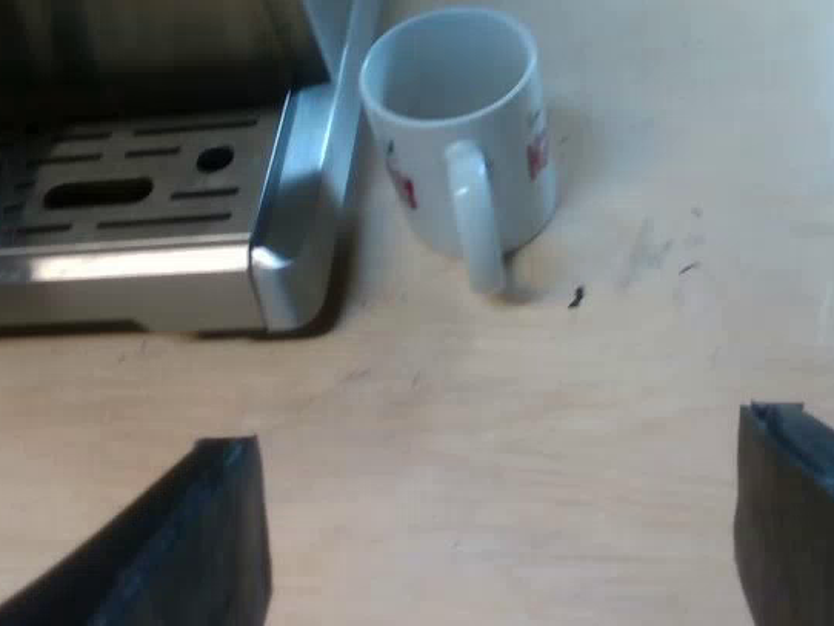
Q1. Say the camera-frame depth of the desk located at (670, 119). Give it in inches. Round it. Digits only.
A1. 20

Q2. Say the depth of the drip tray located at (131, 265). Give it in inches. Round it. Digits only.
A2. 17

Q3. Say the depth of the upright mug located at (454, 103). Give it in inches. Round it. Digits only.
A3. 19

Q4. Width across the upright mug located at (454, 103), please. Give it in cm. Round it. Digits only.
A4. 8

